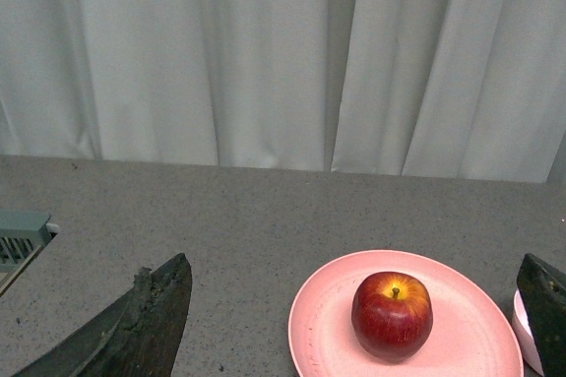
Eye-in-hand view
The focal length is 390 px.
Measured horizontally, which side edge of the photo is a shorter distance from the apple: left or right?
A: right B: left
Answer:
A
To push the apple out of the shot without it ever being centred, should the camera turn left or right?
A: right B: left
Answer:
B
